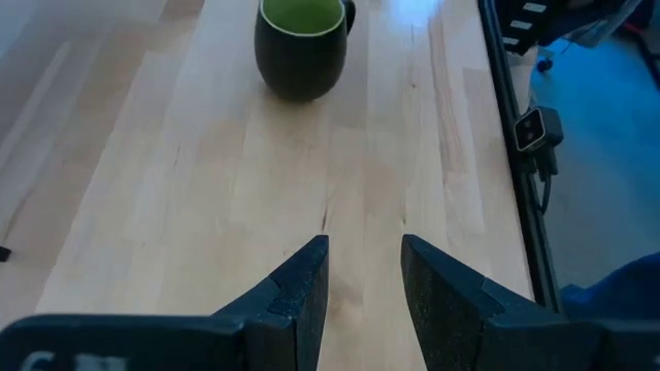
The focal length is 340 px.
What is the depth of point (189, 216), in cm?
33.2
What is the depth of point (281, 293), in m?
0.067
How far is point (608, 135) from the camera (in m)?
1.661
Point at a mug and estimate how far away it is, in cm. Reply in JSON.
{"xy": [324, 17], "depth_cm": 35.5}
